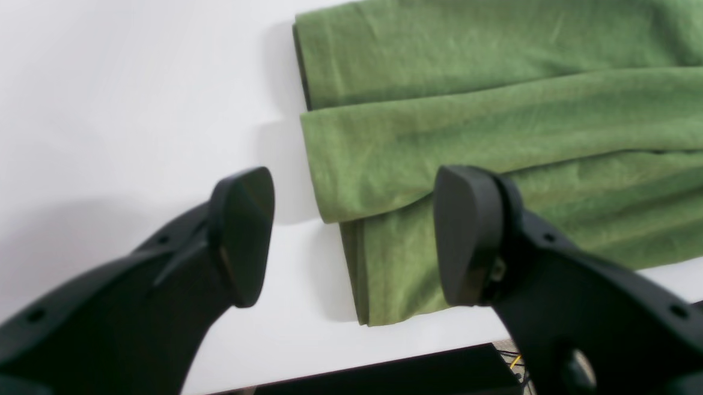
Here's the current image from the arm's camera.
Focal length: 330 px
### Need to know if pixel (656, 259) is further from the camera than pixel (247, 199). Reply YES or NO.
YES

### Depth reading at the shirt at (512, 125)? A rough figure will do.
180 millimeters

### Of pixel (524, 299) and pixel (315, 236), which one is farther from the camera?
pixel (315, 236)

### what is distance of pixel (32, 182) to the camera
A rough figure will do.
203 millimeters

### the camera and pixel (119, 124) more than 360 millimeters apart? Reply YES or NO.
NO

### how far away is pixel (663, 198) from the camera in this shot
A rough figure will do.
185 millimeters

